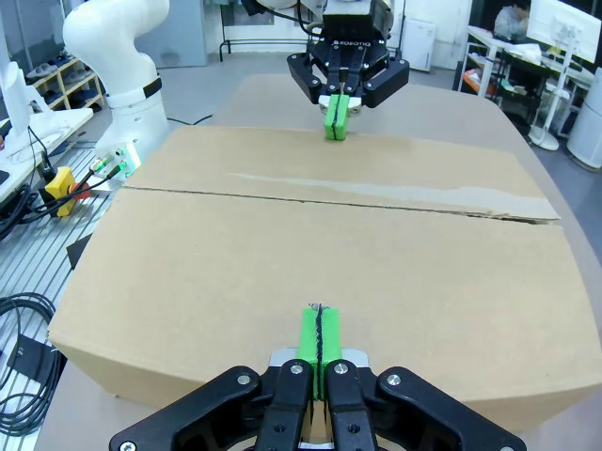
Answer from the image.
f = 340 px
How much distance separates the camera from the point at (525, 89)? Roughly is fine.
Roughly 217cm.
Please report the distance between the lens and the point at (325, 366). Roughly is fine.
Depth: 11cm.
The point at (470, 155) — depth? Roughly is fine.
Approximately 29cm.
